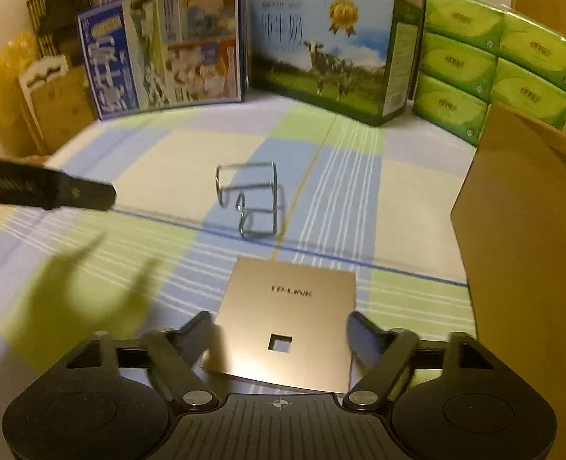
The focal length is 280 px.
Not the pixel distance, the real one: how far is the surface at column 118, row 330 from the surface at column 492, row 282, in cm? Estimated: 25.9 centimeters.
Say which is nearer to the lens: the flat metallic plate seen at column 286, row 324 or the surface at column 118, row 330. That's the flat metallic plate seen at column 286, row 324.
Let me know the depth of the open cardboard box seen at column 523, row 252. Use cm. The open cardboard box seen at column 523, row 252 sits about 12.2 centimeters away.
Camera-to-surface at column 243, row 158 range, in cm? Close to 30.7 centimeters.
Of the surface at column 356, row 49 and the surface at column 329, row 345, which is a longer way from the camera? Probably the surface at column 356, row 49.
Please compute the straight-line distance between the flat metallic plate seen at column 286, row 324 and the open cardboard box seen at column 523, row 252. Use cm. About 14.5 centimeters apart.
